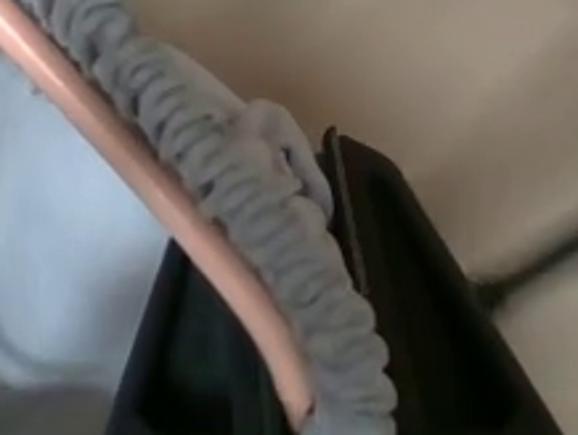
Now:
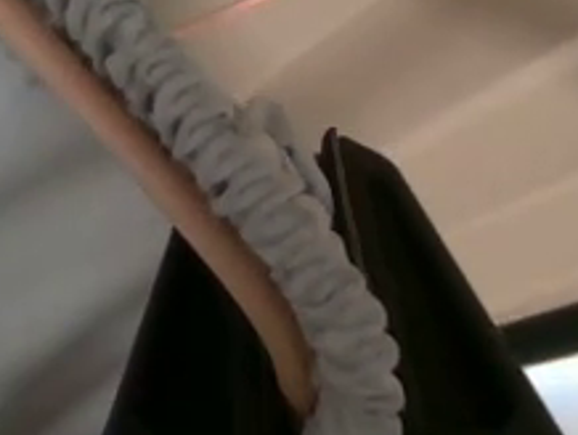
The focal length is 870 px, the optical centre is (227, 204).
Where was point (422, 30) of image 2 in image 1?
out of view
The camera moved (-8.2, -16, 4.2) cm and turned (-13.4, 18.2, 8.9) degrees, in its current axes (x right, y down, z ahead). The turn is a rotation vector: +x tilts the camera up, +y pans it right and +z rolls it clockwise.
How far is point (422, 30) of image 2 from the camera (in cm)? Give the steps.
Same point in image 1: out of view, so can't triangulate
Depth ~ 63.6 cm
